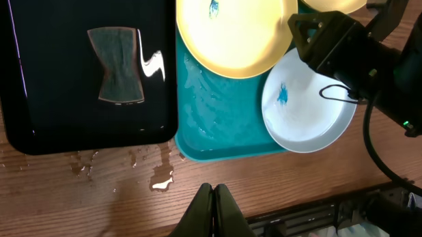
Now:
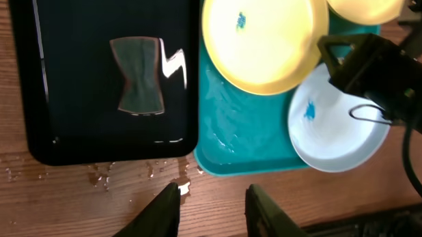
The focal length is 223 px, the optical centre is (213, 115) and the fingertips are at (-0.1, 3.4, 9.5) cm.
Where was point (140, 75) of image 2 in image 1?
[118, 64]
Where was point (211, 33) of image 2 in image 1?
[185, 20]
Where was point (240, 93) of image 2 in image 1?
[218, 81]
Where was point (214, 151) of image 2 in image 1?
[195, 138]
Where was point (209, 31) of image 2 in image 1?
[184, 20]
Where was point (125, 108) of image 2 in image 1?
[105, 97]
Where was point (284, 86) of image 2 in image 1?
[260, 69]
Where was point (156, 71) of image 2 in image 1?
[134, 60]
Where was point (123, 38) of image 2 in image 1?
[101, 28]
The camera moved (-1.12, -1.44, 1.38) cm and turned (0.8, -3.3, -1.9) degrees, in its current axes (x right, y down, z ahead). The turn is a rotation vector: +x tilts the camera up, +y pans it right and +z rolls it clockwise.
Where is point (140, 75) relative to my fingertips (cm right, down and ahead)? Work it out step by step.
Same point in image 1: (118, 64)
Lens distortion: small
Without the rotation = (118, 64) rotated by (-0.8, 3.3, 1.9) degrees = (135, 66)
Disparity in y = 66 - 75 = -9 px, too small to triangulate
Estimated depth ~ 26.3 cm
Right of the camera ~ -8.8 cm
Down from the camera ~ -4.7 cm
Offset = (right, down, depth) - fingertips = (-8.8, -4.7, 26.3) - (-0.1, 3.4, 9.5) = (-8.7, -8.1, 16.8) cm
Between the fingers? no
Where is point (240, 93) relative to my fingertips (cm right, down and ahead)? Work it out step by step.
Same point in image 1: (218, 81)
Lens distortion: small
Without the rotation = (218, 81) rotated by (-0.8, 3.3, 1.9) degrees = (232, 84)
Disparity in y = 84 - 93 = -9 px, too small to triangulate
Estimated depth ~ 32.6 cm
Right of the camera = (x - centre x) * depth / focal length = (240 - 213) * 32.6 / 223 = 3.9 cm
Down from the camera = (y - centre y) * depth / focal length = (93 - 115) * 32.6 / 223 = -3.2 cm
Offset = (right, down, depth) - fingertips = (3.9, -3.2, 32.6) - (-0.1, 3.4, 9.5) = (4.0, -6.6, 23.1) cm
Between the fingers? no
